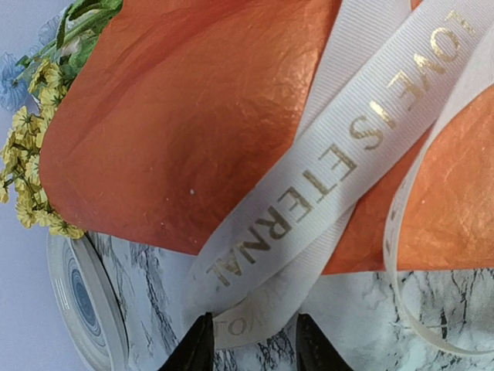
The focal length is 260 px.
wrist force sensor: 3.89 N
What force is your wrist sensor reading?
3.89 N
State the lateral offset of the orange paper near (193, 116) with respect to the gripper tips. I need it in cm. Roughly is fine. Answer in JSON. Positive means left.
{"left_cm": 2}
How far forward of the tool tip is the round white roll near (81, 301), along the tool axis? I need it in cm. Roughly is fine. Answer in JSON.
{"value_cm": 10}
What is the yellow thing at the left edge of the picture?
It is a bunch of small yellow flowers, which may be artificial.
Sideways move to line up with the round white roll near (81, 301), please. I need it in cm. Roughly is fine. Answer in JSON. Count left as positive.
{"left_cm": 20}
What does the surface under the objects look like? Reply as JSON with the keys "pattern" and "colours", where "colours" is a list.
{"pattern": "marbled", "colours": ["white", "grey", "black"]}
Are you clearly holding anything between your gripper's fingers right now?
No, nothing clearly held
